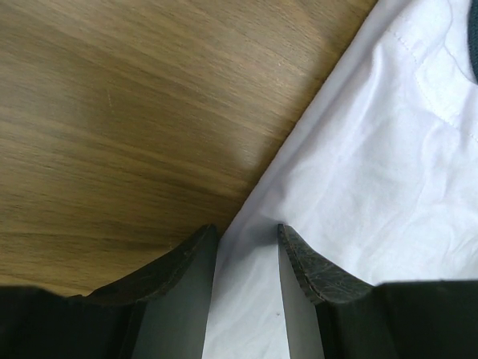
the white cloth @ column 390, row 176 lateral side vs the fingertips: Right
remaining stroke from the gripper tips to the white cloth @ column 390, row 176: 28 mm
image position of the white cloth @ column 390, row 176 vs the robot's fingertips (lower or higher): Higher
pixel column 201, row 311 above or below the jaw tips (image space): Below
